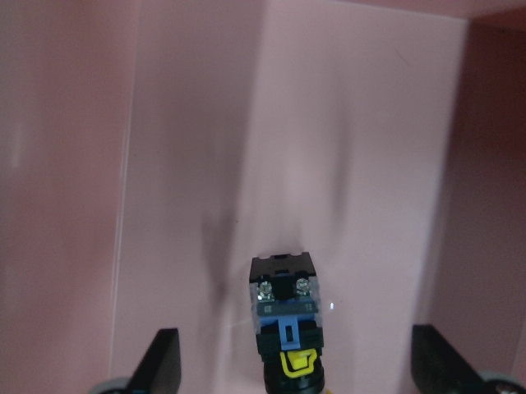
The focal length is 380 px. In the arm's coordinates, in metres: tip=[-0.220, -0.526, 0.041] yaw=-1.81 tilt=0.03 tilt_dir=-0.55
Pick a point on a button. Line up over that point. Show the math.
Button: at (283, 316)
Where the gripper would land: (292, 333)
Error right in the picture ≈ -0.004 m
Error up in the picture ≈ 0.007 m
Picture right, in the arm's axes = (cos(yaw), sin(yaw)) = (cos(-1.81), sin(-1.81)) = (-0.237, -0.972)
Picture up, in the arm's axes = (-sin(yaw), cos(yaw)) = (0.972, -0.237)
Move = error right · picture right + error up · picture up = -0.004 · (-0.237, -0.972) + 0.007 · (0.972, -0.237) = (0.008, 0.002) m
New position = tip + move = (-0.220, -0.526) + (0.008, 0.002) = (-0.212, -0.524) m
Length of the move = √(0.008² + 0.002²) = 0.008 m
Lined up before the move (within 0.02 m)? 0.008 < 0.02, so yes
